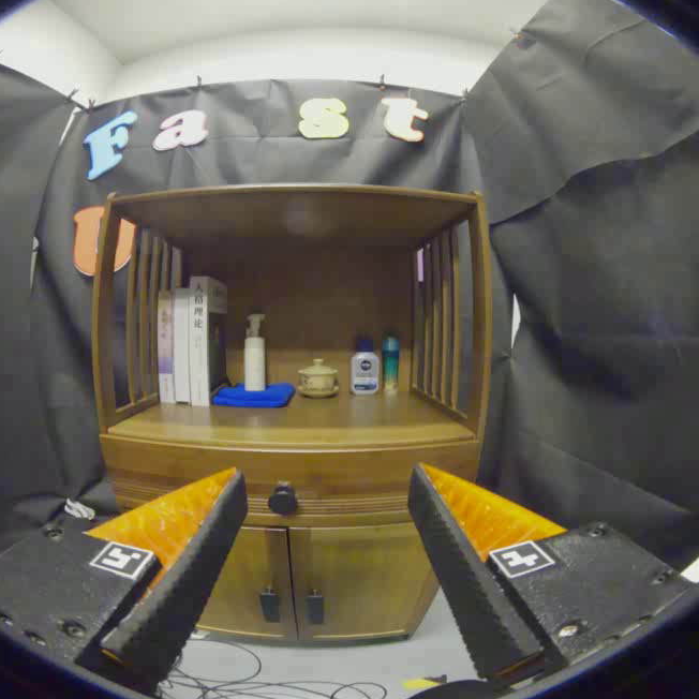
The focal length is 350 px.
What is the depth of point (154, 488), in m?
0.404
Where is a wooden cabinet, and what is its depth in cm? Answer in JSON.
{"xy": [288, 449], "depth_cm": 41.8}
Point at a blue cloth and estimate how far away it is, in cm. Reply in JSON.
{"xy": [255, 397], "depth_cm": 61.9}
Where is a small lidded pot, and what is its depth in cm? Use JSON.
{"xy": [317, 380], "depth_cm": 69.0}
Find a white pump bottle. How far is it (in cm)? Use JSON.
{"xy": [255, 352], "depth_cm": 70.8}
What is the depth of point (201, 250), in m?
0.730
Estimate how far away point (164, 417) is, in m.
0.506
